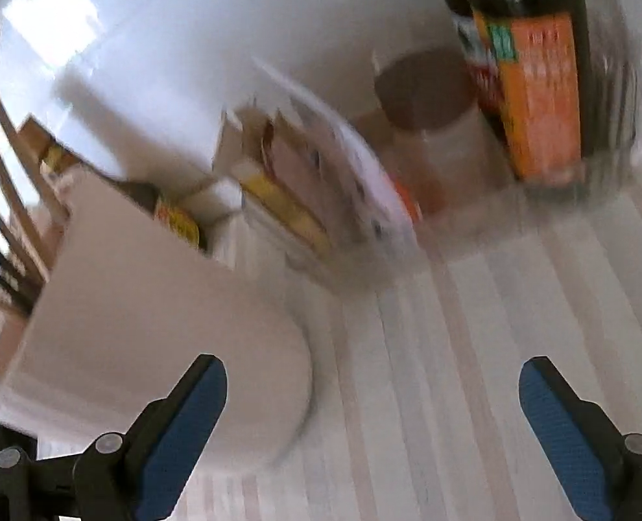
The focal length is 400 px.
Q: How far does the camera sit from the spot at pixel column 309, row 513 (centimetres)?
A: 24.2 cm
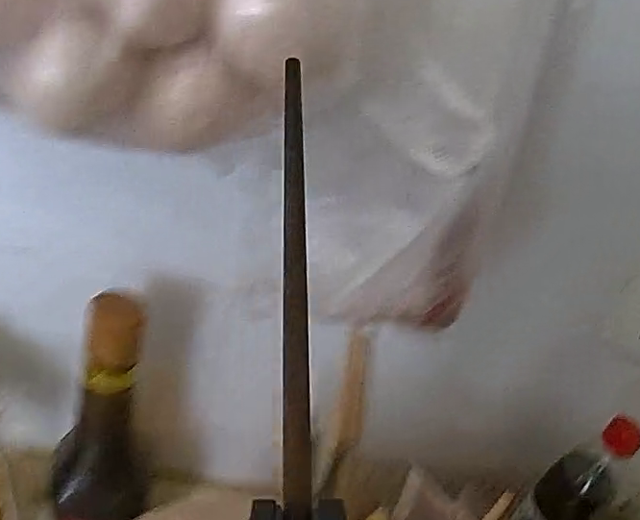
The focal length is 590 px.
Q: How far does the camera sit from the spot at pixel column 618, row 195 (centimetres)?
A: 35.3 cm
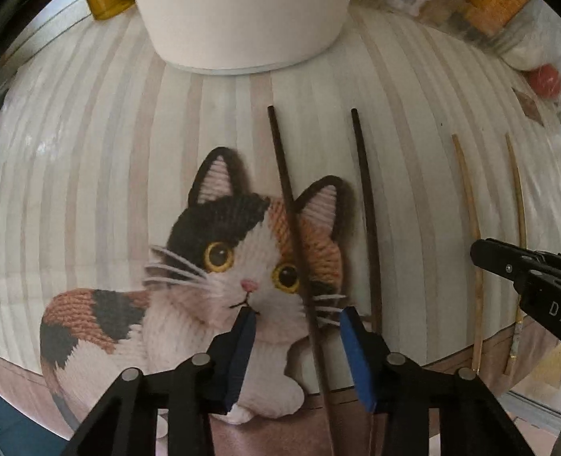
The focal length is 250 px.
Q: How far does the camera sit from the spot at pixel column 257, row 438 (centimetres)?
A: 11.3 cm
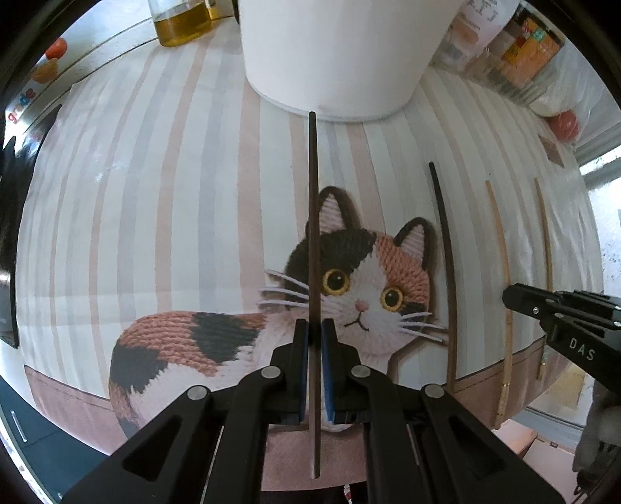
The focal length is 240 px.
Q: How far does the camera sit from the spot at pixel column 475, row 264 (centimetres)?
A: 15.8 cm
